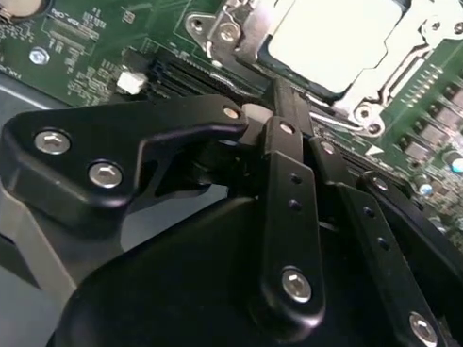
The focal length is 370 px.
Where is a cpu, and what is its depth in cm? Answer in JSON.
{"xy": [333, 22], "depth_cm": 14.8}
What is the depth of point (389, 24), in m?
0.149
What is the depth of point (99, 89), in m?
0.170
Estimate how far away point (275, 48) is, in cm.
15.3
